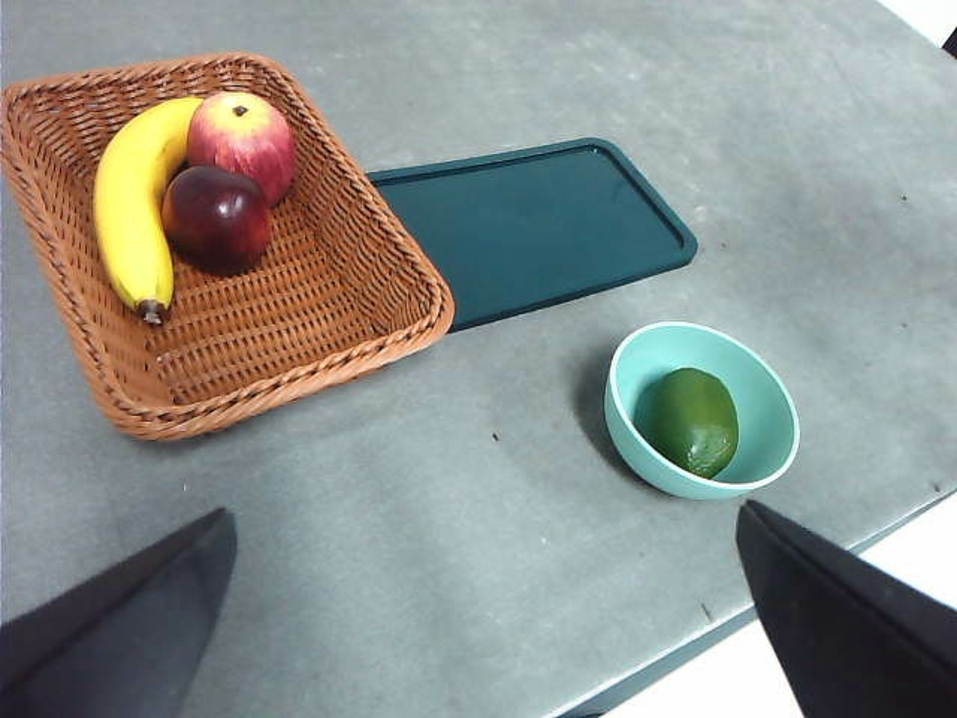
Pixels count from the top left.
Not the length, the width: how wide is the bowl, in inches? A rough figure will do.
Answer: Approx. 5 inches.
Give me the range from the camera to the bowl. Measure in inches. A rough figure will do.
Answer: Approx. 16 inches.
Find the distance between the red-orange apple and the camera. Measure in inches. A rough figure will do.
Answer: Approx. 17 inches.
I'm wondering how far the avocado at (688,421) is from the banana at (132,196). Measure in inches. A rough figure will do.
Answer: Approx. 14 inches.
